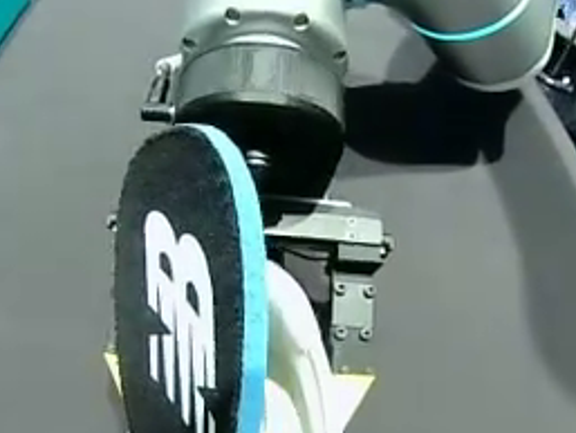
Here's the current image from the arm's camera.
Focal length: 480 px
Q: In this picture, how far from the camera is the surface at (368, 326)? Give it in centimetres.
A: ~21.1 cm
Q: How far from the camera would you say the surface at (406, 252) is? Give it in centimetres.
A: ~32.0 cm
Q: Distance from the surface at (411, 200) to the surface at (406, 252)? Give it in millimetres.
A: ~48 mm
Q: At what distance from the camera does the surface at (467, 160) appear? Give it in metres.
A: ~0.391 m
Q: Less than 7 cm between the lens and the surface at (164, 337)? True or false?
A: false
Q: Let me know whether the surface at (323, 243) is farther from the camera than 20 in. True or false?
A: false
